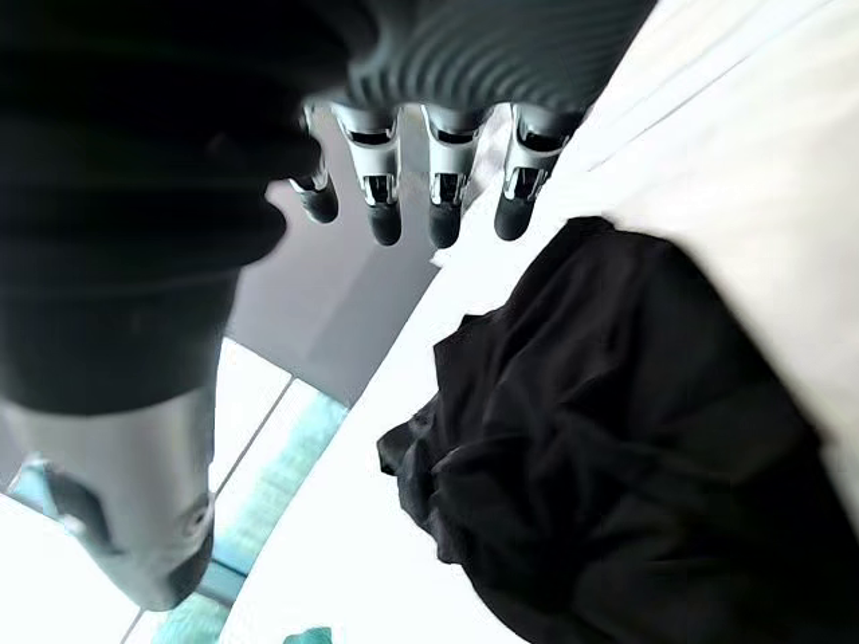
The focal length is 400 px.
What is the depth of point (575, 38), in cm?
6.7
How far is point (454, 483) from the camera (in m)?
0.222
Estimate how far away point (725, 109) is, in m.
0.293
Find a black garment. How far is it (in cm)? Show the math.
Pixel: (610, 459)
Opposite edges: (484, 600), (779, 384)
Size in the image = sqrt((779 - 484)^2 + (600 - 384)^2) = 366 px
Actual size ≈ 16.1 cm
Depth = focal length * actual size / size in the image = 400 * 16.1 / 366 = 17.6 cm
